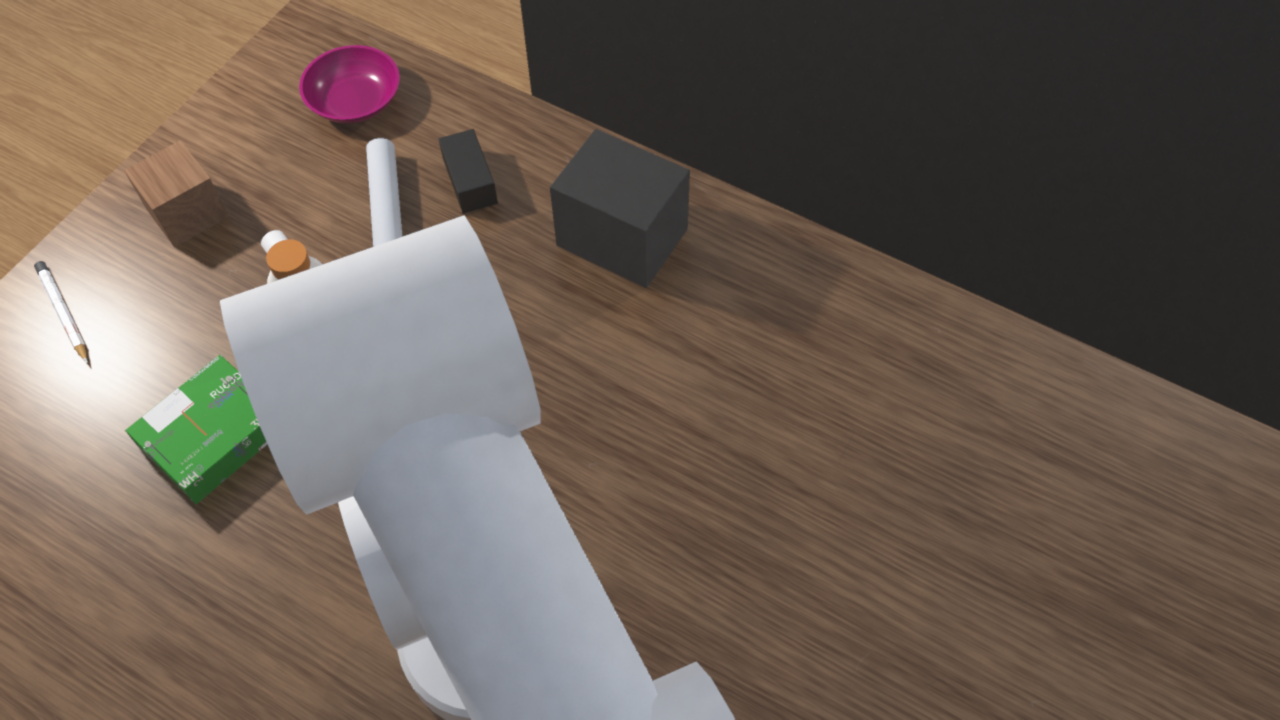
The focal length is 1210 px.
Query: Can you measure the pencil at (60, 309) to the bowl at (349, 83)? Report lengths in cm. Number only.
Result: 32.8
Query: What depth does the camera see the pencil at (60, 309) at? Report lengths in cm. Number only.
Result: 100.2
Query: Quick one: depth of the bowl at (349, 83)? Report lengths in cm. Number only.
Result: 113.4
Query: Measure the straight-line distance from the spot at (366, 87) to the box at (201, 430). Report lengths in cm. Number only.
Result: 38.1
